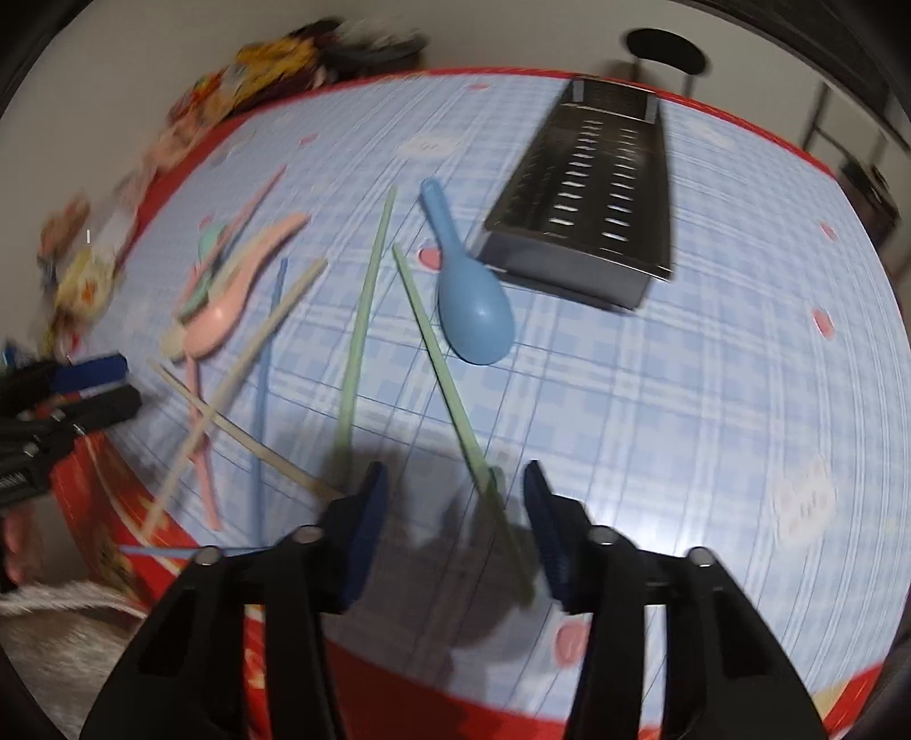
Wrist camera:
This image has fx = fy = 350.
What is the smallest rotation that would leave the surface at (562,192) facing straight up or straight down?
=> 2°
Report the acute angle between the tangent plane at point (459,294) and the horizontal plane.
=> 21°
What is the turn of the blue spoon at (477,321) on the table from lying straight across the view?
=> 71°
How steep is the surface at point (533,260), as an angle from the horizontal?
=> 86°
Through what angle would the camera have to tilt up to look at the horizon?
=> 64°
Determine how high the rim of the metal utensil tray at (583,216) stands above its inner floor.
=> 4.0 cm
